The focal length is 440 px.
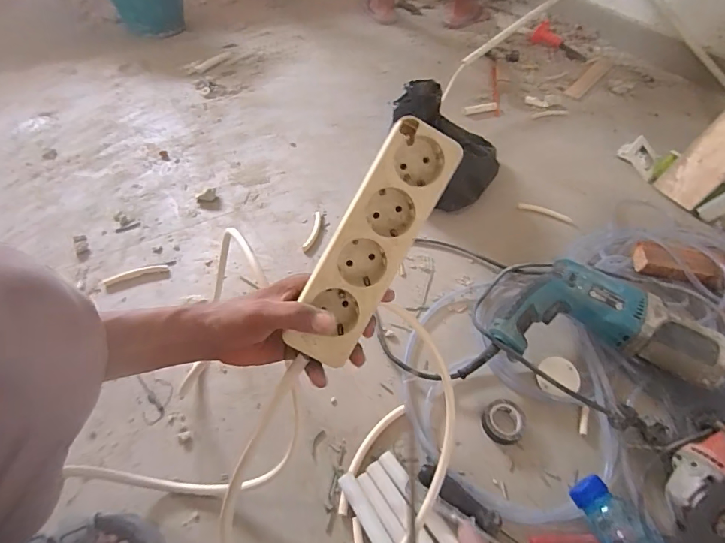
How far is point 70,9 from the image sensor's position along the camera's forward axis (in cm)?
147.1

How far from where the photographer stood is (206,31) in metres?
1.44

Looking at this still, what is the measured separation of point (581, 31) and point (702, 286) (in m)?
1.22

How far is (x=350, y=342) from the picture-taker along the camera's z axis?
34.7 cm

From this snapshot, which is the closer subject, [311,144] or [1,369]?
[1,369]

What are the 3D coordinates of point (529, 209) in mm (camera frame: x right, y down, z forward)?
(356, -132, 927)

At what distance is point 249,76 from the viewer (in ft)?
4.07

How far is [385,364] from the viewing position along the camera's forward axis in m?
0.66

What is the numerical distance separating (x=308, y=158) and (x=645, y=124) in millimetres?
924

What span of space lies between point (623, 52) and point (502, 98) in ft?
1.97

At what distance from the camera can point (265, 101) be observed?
3.776 feet

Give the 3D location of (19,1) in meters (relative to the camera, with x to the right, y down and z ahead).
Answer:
(-1.212, -0.959, 1.513)

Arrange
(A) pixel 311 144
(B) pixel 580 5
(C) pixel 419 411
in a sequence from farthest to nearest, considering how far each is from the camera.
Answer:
(B) pixel 580 5, (A) pixel 311 144, (C) pixel 419 411

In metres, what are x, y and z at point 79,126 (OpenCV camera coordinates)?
(-0.667, -0.343, 1.019)

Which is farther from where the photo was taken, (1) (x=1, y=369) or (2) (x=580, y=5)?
(2) (x=580, y=5)

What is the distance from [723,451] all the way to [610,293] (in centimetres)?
23.3

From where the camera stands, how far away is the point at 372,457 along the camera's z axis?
57.6cm

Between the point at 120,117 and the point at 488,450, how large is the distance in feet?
3.54

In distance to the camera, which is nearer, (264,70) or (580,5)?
(264,70)

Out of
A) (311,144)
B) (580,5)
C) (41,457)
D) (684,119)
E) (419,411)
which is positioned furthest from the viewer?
(580,5)

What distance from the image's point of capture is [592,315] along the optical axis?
0.66 meters

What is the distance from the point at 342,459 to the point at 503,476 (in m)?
0.21

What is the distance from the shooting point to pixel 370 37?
1425mm
